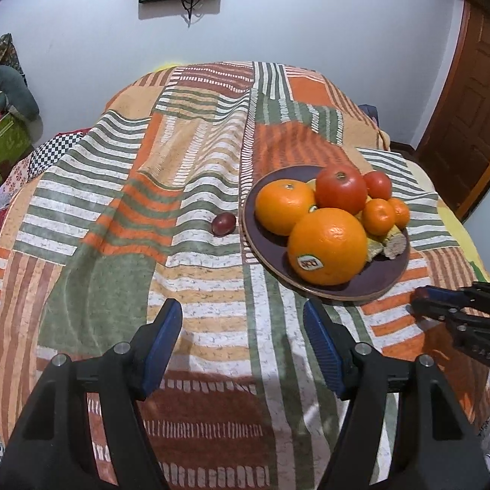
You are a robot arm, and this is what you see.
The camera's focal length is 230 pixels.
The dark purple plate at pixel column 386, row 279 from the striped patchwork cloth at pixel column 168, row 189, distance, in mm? 269 millimeters
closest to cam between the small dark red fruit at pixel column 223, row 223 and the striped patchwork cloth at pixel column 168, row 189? The small dark red fruit
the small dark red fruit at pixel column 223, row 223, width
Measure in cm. 2.4 centimeters
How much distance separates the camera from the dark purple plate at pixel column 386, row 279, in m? 0.192 meters
